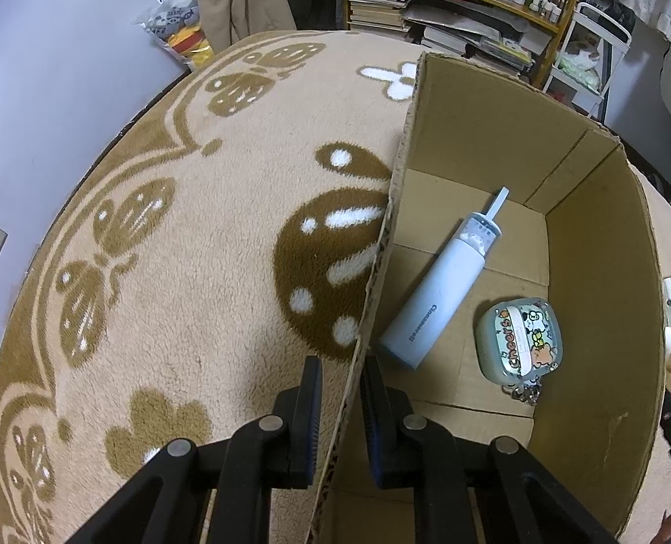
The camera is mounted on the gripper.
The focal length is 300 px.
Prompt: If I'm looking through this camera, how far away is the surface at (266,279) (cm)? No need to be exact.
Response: Roughly 20 cm from the viewpoint.

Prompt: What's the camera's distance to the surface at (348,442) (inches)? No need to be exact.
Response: It's roughly 6 in from the lens.

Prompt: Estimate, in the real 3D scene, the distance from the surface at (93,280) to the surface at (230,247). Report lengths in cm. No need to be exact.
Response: Looks like 15 cm.

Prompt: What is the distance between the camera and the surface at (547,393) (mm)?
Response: Approximately 154 mm.

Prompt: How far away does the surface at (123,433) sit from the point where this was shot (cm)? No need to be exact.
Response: Somewhere near 16 cm.

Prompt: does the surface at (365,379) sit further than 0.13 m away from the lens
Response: Nope.

